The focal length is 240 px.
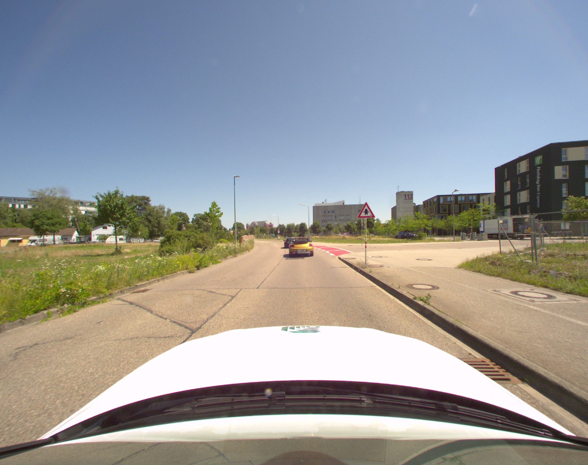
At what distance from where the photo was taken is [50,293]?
5.17 m

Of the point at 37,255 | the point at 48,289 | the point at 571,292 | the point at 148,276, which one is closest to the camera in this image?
the point at 571,292

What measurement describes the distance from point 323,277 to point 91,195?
1923 centimetres

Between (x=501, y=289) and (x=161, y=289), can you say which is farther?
(x=161, y=289)

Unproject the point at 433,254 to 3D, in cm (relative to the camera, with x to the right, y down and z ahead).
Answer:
(865, 134, 1463)

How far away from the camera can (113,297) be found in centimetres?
659

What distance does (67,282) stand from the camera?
5.62 metres

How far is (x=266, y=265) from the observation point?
1254 centimetres

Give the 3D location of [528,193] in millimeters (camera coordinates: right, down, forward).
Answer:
(46299, -7659, 46401)

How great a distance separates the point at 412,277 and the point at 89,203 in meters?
22.7

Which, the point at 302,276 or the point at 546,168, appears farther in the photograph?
the point at 546,168

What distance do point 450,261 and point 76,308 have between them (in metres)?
13.1

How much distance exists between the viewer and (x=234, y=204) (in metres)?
26.2

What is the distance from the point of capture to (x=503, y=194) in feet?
176

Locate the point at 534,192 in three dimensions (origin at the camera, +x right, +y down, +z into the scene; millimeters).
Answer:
(45720, -7493, 44656)

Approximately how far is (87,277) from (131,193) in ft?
56.6

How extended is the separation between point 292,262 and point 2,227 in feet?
340

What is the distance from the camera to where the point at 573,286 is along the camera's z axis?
511cm

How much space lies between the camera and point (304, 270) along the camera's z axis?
1033 centimetres

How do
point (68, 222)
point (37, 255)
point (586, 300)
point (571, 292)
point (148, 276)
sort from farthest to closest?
point (68, 222) → point (37, 255) → point (148, 276) → point (571, 292) → point (586, 300)

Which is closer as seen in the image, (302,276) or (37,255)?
(302,276)

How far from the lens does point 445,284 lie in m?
6.14

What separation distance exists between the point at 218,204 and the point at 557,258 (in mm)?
27027
